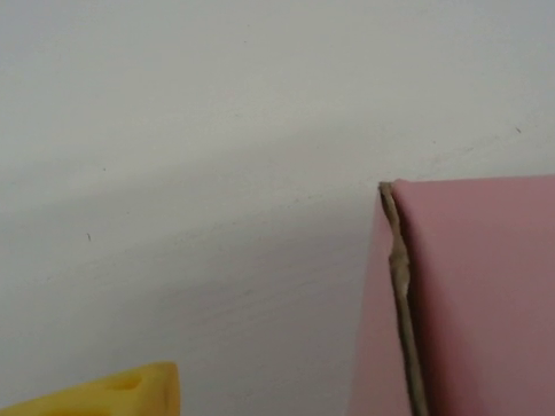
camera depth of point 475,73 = 231 mm.
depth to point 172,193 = 193 mm.
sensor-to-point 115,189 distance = 196 mm.
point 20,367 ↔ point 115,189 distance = 80 mm.
